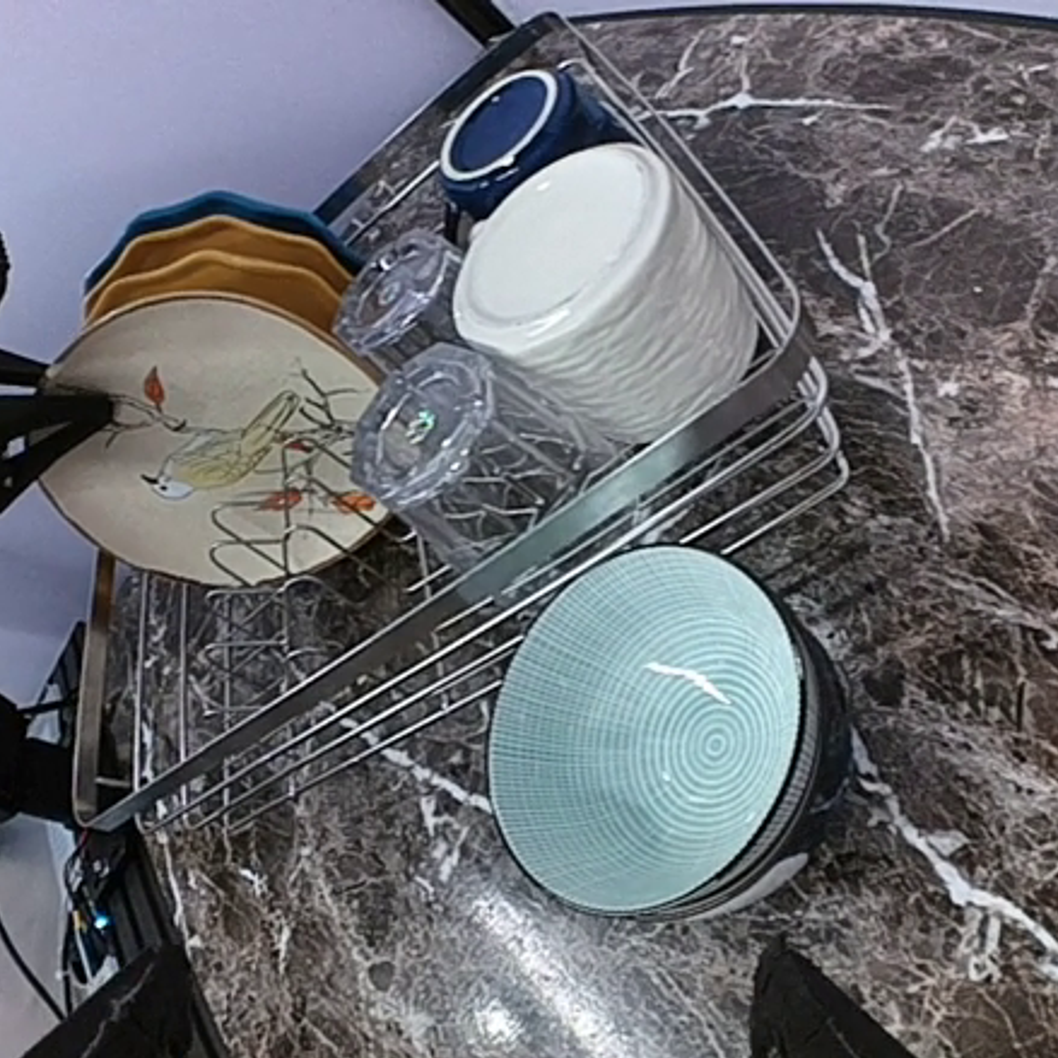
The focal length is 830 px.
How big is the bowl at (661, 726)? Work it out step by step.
Actual span ≈ 10.6 cm
Opposite edges: (581, 910), (754, 577)
Span in pixels = sqrt((754 - 581)^2 + (910 - 577)^2) = 375 px
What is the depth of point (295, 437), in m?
0.42
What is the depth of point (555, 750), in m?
0.28
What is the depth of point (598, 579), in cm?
26.5
